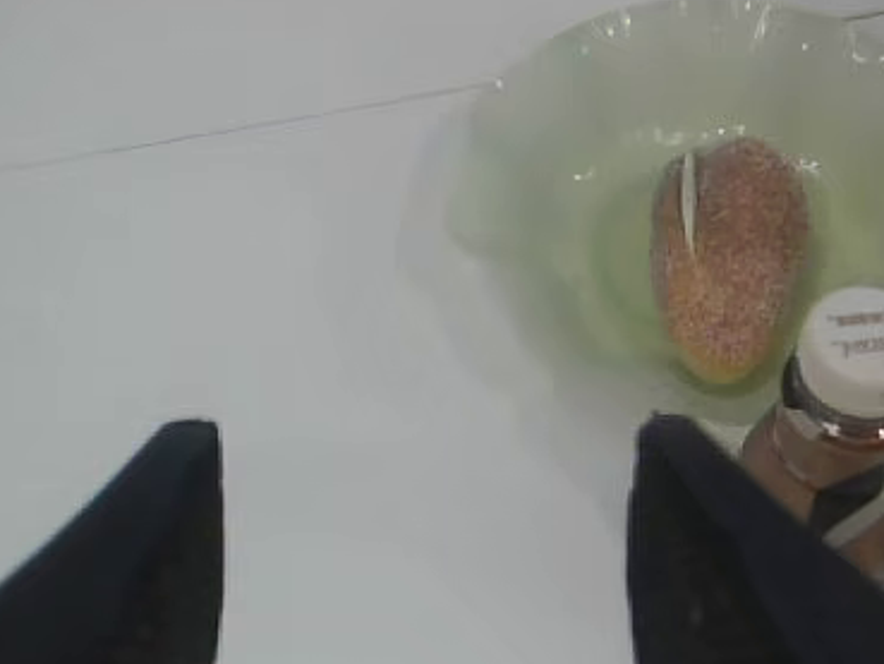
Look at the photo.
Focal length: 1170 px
the bread at (x=727, y=288) length estimate ... 100 millimeters
the bread at (x=727, y=288) z distance from camera ... 455 millimeters
the bread at (x=727, y=288) physical width ... 57 millimeters
